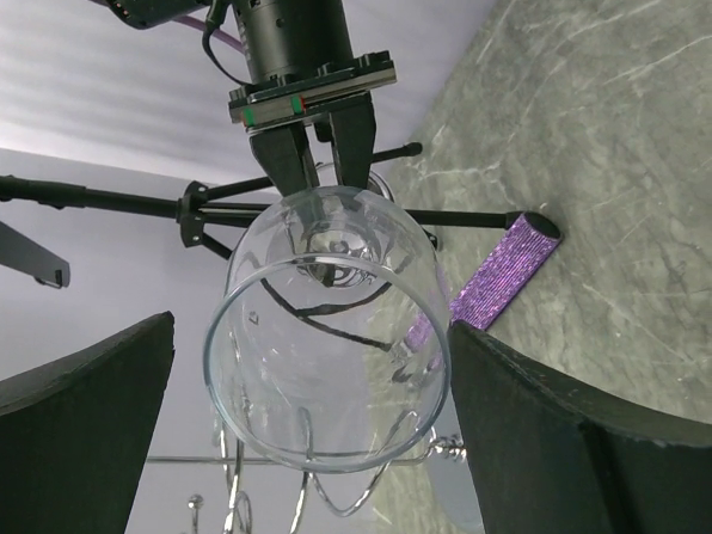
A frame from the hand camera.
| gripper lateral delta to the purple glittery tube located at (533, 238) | 0.162 meters to the right |
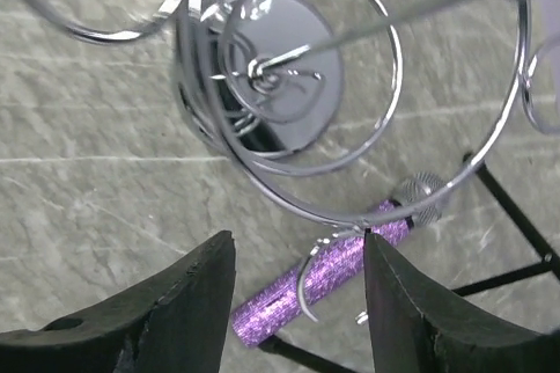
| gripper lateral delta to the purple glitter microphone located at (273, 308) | 0.032 meters to the left |
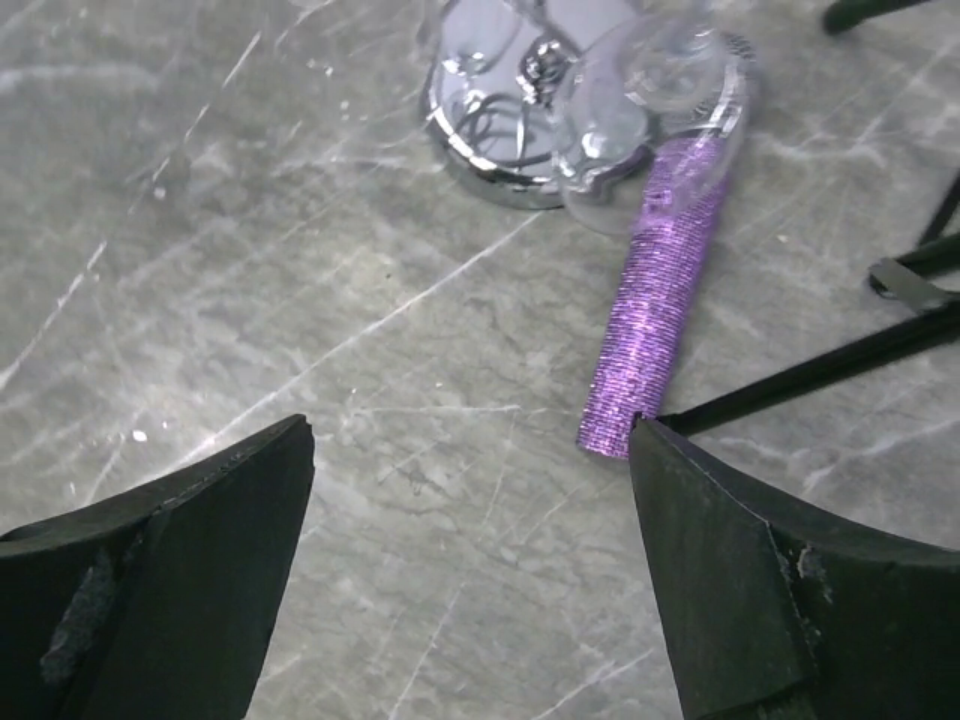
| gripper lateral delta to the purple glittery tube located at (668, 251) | 0.096 meters to the right |
